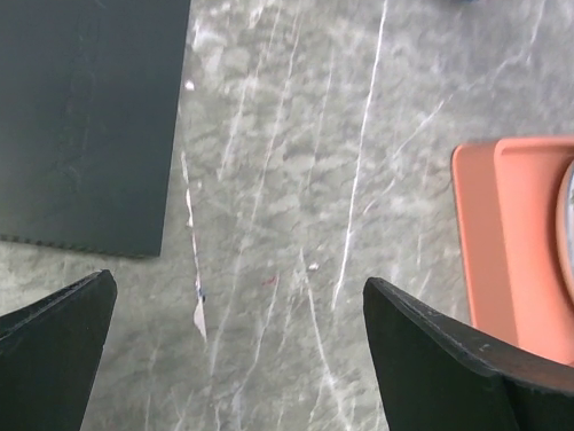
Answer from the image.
Need to know the nearer one: the spot at pixel (229, 138) or the spot at pixel (56, 83).
Answer:
spot at pixel (56, 83)
Which would the camera see as farther away: the spot at pixel (332, 304) or the spot at pixel (142, 145)?
Answer:
spot at pixel (332, 304)
the spot at pixel (422, 360) or the spot at pixel (151, 202) nearer to camera
Answer:
spot at pixel (422, 360)
Report the depth value at the spot at pixel (206, 375). Give it in millimeters. Leave out the unit.
Answer:
253
